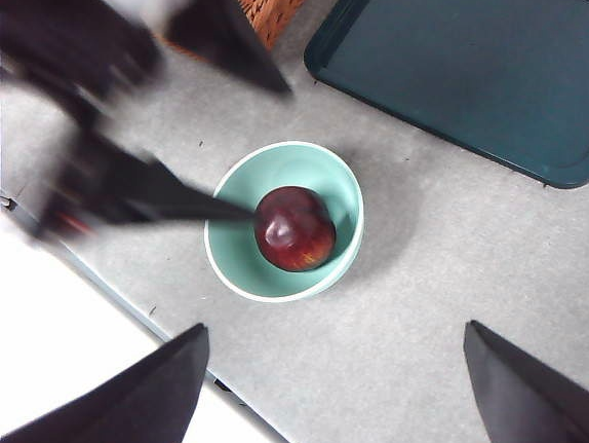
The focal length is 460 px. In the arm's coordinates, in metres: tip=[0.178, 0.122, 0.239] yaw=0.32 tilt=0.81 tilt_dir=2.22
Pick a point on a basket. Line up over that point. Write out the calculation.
Basket: at (270, 3)
Going straight down, the gripper lands at: (437, 385)
Error right in the image ≈ -0.106 m
Error up in the image ≈ 0.297 m
Image right, in the arm's axes = (cos(yaw), sin(yaw)) = (cos(0.32), sin(0.32)) = (0.949, 0.315)
Image up, in the arm's axes = (-sin(yaw), cos(yaw)) = (-0.315, 0.949)
Move = error right × image right + error up × image up = -0.106 × (0.949, 0.315) + 0.297 × (-0.315, 0.949) = (-0.194, 0.248) m
Target = tip + move = (0.178, 0.122) + (-0.194, 0.248) = (-0.016, 0.370) m
Length of the move = √((-0.194)² + 0.248²) = 0.315 m
Lined up before moving (within 0.02 m)? 0.315 ≥ 0.02, so no
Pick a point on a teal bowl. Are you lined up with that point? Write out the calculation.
Teal bowl: at (304, 164)
Going straight down, the gripper lands at: (437, 385)
Error right in the image ≈ -0.082 m
Error up in the image ≈ 0.158 m
Image right, in the arm's axes = (cos(yaw), sin(yaw)) = (cos(0.32), sin(0.32)) = (0.949, 0.315)
Image up, in the arm's axes = (-sin(yaw), cos(yaw)) = (-0.315, 0.949)
Move = error right × image right + error up × image up = -0.082 × (0.949, 0.315) + 0.158 × (-0.315, 0.949) = (-0.128, 0.124) m
Target = tip + move = (0.178, 0.122) + (-0.128, 0.124) = (0.050, 0.246) m
Length of the move = √((-0.128)² + 0.124²) = 0.178 m
Lined up (within 0.02 m)? 0.178 ≥ 0.02, so no
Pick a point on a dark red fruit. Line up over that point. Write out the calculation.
Dark red fruit: at (295, 229)
Going straight down, the gripper lands at: (437, 385)
Error right in the image ≈ -0.081 m
Error up in the image ≈ 0.099 m
Image right, in the arm's axes = (cos(yaw), sin(yaw)) = (cos(0.32), sin(0.32)) = (0.949, 0.315)
Image up, in the arm's axes = (-sin(yaw), cos(yaw)) = (-0.315, 0.949)
Move = error right × image right + error up × image up = -0.081 × (0.949, 0.315) + 0.099 × (-0.315, 0.949) = (-0.108, 0.068) m
Target = tip + move = (0.178, 0.122) + (-0.108, 0.068) = (0.070, 0.190) m
Length of the move = √((-0.108)² + 0.068²) = 0.128 m
Lined up before moving (within 0.02 m)? 0.128 ≥ 0.02, so no
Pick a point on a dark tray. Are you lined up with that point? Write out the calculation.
Dark tray: at (529, 73)
Going straight down, the gripper lands at: (437, 385)
Error right in the image ≈ 0.090 m
Error up in the image ≈ 0.229 m
Image right, in the arm's axes = (cos(yaw), sin(yaw)) = (cos(0.32), sin(0.32)) = (0.949, 0.315)
Image up, in the arm's axes = (-sin(yaw), cos(yaw)) = (-0.315, 0.949)
Move = error right × image right + error up × image up = 0.090 × (0.949, 0.315) + 0.229 × (-0.315, 0.949) = (0.013, 0.246) m
Target = tip + move = (0.178, 0.122) + (0.013, 0.246) = (0.191, 0.368) m
Length of the move = √(0.013² + 0.246²) = 0.246 m
Lined up (within 0.02 m)? 0.246 ≥ 0.02, so no
